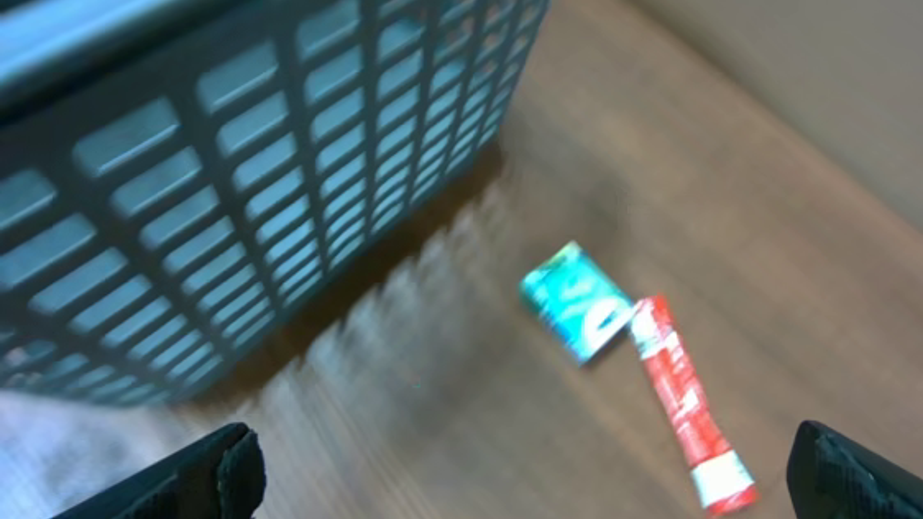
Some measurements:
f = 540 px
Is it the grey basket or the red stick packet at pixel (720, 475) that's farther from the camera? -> the red stick packet
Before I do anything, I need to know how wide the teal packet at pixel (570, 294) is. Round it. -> about 7cm
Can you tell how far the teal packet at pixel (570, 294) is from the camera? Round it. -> about 38cm
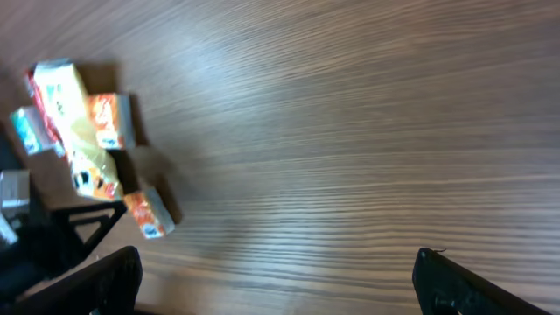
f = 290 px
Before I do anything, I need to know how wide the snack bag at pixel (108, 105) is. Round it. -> about 5cm
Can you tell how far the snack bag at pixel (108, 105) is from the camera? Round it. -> about 37cm
